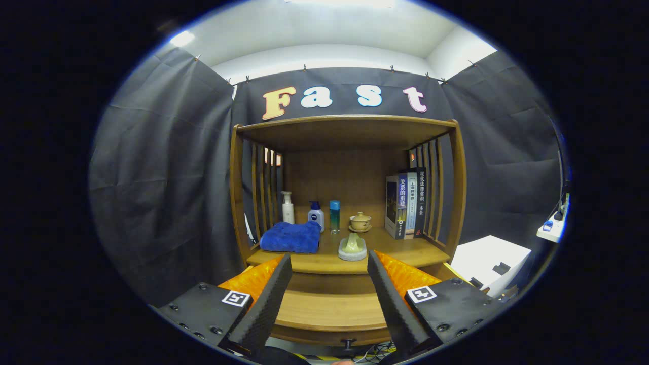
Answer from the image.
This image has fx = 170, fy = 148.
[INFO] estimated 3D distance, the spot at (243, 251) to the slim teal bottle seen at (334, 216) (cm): 37.8
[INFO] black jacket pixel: not found
